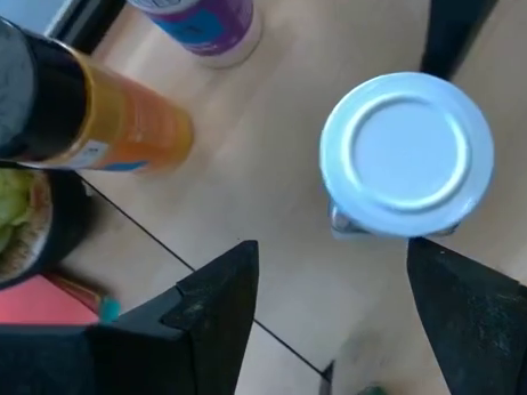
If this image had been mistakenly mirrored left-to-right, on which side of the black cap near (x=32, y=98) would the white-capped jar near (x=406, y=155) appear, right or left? left
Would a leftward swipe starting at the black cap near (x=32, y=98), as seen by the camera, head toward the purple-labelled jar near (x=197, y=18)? no
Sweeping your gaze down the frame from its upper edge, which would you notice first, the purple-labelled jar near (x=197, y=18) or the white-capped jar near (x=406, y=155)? the purple-labelled jar
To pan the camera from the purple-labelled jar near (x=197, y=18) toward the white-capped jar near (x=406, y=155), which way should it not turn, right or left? left
